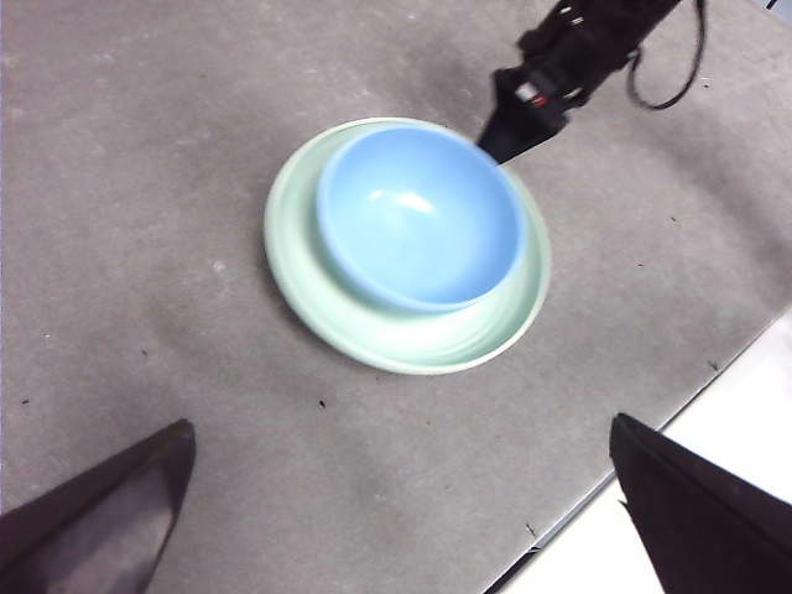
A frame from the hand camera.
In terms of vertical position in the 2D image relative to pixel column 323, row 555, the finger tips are further up.
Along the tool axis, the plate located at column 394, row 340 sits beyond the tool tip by 24.7 cm.
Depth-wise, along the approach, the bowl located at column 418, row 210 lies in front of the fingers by 34.1 cm.
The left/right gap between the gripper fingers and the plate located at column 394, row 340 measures 0.9 cm left.
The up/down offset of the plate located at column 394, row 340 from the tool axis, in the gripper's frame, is 9.3 cm down.
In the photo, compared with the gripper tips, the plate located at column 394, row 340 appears higher.
